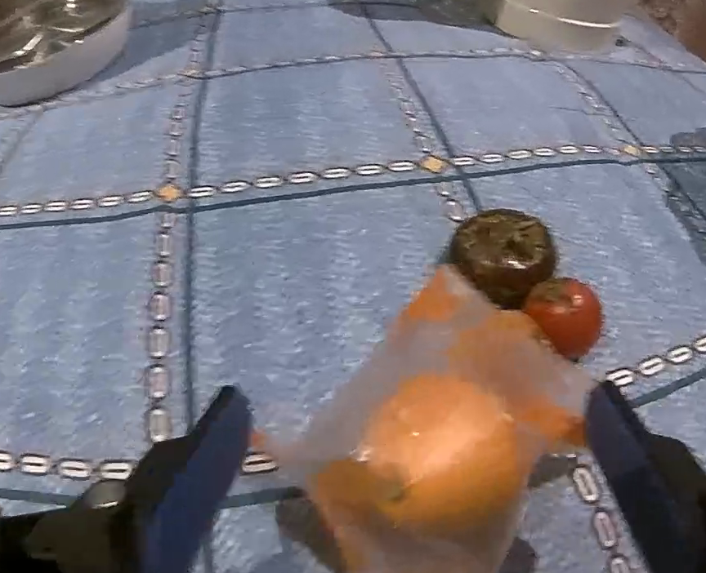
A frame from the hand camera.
### the depth at the small red fruit at [566, 317] (cm)?
15.6 cm.

### Order the dark wrinkled fruit at [505, 247] and the surface at [392, 214] by distance to the camera: which is closest?
The dark wrinkled fruit at [505, 247].

### depth check: the surface at [392, 95] vs the surface at [564, 55], which is farther
The surface at [564, 55].

### What distance separates the surface at [18, 64] from the camera (cm)?
28.4 cm.

### Distance of the surface at [273, 334] from the lens (cm)?
17.8 cm.

### Tell me how far it is between the dark wrinkled fruit at [505, 247] and the small red fruit at [566, 317]. (Unit: cm)
3.6 cm.

### Which one is more in the foreground, the surface at [162, 210] or the surface at [645, 525]?
The surface at [645, 525].

